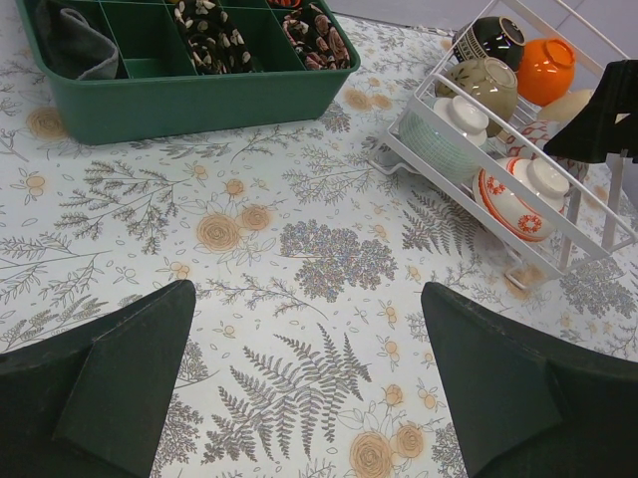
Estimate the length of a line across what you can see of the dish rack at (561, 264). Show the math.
Real size: about 26.0 cm
Edges: (414, 92), (611, 254)
Apparent size = sqrt((611 - 414)^2 + (254 - 92)^2) = 255 px
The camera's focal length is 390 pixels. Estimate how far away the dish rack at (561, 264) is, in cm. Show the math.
Distance from the camera = focal length * real size / apparent size = 390 * 26.0 / 255 = 39.8 cm
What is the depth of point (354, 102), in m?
0.525
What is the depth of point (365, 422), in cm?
33.5
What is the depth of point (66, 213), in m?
0.324
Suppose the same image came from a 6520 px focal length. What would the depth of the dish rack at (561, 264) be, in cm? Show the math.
Distance from the camera = focal length * real size / apparent size = 6520 * 26.0 / 255 = 664.8 cm
